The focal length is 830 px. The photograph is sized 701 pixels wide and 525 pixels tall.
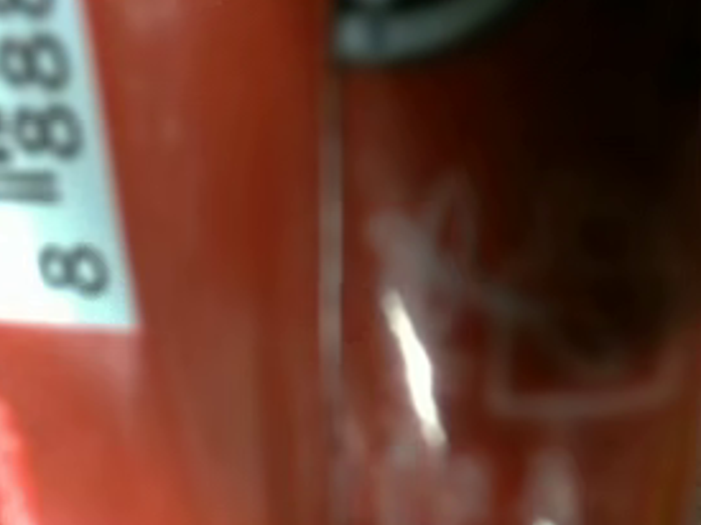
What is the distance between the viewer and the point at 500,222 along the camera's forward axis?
0.089m

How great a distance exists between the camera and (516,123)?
89 millimetres

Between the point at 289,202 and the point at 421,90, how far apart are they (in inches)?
1.22

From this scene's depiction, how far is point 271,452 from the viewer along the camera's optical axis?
6.0cm

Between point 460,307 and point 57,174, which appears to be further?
point 460,307

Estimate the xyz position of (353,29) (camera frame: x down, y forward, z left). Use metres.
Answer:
(-0.024, 0.084, 0.000)

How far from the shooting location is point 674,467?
4.52 inches

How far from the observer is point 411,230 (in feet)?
0.277

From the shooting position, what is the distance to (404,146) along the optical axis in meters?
0.085

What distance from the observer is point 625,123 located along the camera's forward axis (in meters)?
0.094

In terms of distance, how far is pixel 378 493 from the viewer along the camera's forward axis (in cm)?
6.5

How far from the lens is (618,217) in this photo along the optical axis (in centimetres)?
9.5

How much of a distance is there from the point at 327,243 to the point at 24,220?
2.2 cm

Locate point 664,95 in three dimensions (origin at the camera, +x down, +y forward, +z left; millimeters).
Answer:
(-19, 95, -35)

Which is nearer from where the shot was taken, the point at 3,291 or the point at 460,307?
the point at 3,291

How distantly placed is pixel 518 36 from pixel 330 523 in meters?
0.054

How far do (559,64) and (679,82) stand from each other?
0.015m

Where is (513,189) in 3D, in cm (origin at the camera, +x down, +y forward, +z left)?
(-0.8, 9.0, -1.7)

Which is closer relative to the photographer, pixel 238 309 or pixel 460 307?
pixel 238 309

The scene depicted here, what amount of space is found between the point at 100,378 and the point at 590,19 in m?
0.064
